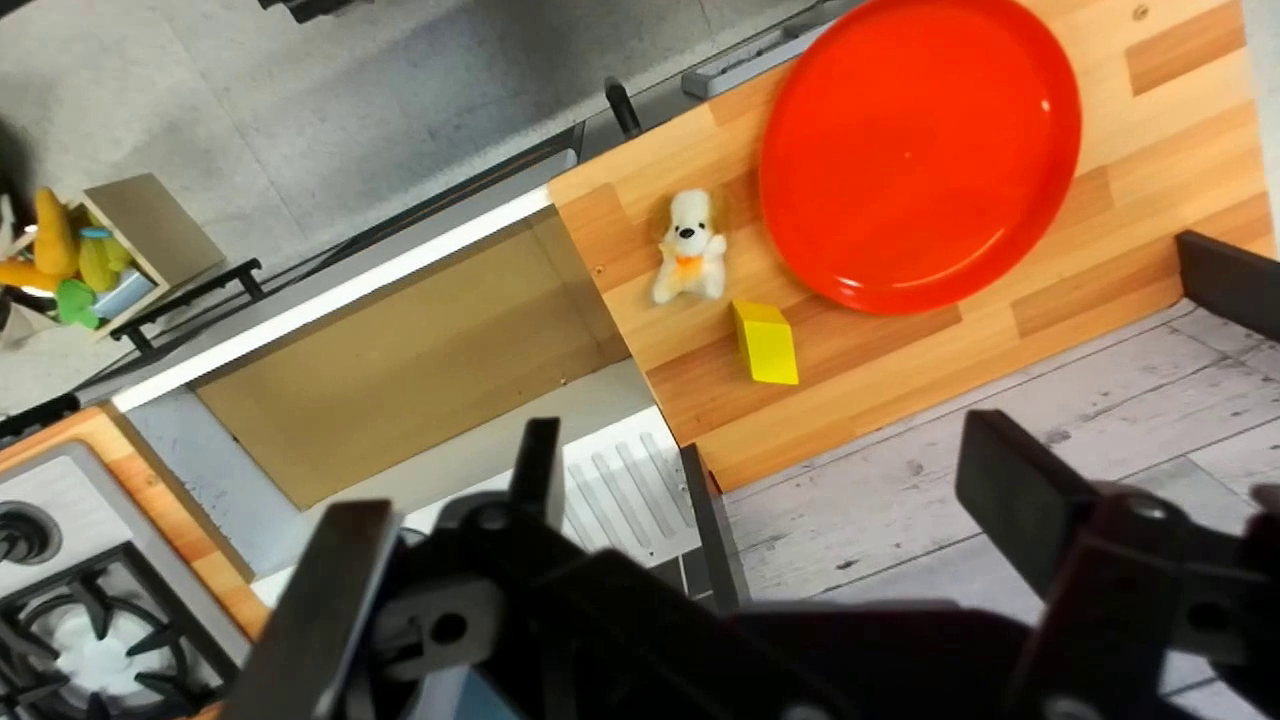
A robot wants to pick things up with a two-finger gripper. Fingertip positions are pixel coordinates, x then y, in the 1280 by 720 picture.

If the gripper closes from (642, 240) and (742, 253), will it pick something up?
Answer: Yes

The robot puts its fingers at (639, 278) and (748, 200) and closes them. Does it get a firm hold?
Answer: No

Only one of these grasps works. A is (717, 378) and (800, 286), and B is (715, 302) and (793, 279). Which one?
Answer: A

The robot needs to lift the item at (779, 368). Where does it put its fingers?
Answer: [[725, 345], [804, 331]]

